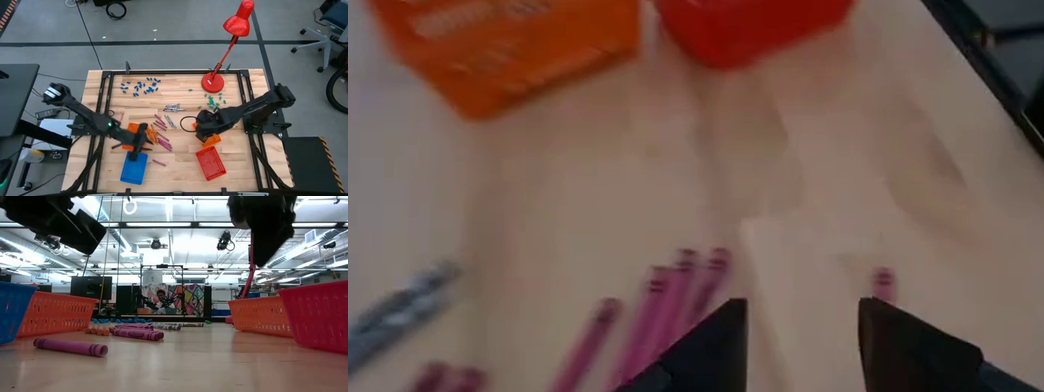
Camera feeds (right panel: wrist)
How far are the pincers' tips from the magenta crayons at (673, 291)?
14.0 cm
